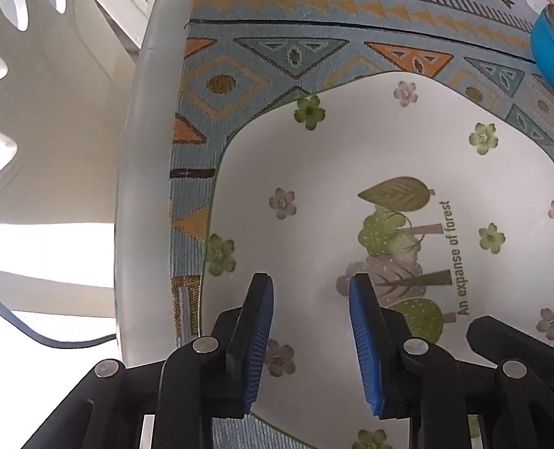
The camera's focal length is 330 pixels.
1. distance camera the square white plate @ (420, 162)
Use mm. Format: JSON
{"estimate_mm": 163}
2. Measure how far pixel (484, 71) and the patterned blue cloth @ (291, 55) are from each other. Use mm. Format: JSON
{"estimate_mm": 180}
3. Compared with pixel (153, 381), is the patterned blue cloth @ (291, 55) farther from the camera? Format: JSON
{"estimate": true}
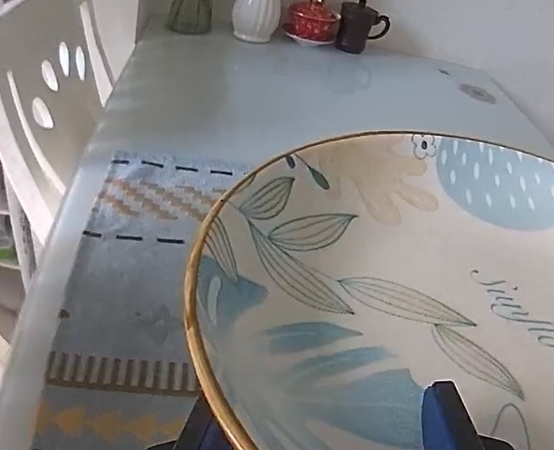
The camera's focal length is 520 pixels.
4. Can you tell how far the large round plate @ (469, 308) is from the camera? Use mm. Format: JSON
{"estimate_mm": 178}
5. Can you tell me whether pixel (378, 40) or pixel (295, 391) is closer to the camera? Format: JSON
{"estimate": "pixel (295, 391)"}
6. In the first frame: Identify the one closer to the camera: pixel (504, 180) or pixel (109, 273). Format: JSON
{"estimate": "pixel (504, 180)"}
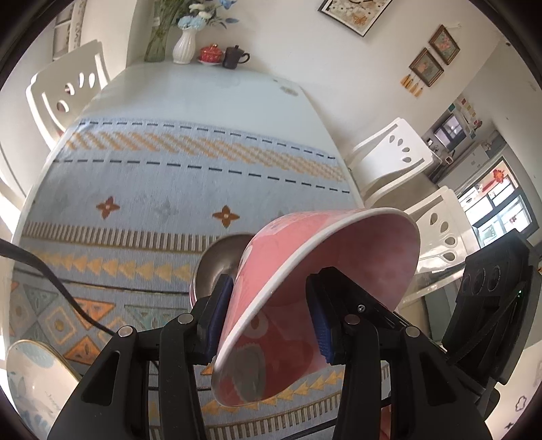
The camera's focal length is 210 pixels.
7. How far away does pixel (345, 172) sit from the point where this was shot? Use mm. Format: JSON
{"estimate_mm": 559}
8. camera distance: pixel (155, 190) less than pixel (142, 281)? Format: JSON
{"estimate": false}
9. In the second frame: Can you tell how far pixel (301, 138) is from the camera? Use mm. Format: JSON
{"estimate_mm": 700}
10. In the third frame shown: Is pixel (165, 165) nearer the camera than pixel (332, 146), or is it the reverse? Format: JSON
{"estimate": "pixel (165, 165)"}
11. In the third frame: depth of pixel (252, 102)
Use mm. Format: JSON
{"estimate_mm": 576}
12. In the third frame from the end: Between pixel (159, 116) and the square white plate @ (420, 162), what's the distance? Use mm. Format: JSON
{"estimate_mm": 157}
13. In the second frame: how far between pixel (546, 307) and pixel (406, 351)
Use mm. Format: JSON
{"estimate_mm": 68}
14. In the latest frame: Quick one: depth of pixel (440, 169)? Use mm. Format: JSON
{"estimate_mm": 3480}
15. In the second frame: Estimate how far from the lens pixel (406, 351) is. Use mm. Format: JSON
{"estimate_mm": 158}
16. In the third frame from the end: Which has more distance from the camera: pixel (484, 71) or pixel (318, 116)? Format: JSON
{"estimate": "pixel (484, 71)"}
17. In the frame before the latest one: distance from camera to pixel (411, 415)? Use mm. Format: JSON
{"estimate_mm": 136}
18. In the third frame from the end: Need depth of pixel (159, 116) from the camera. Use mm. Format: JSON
{"estimate_mm": 190}
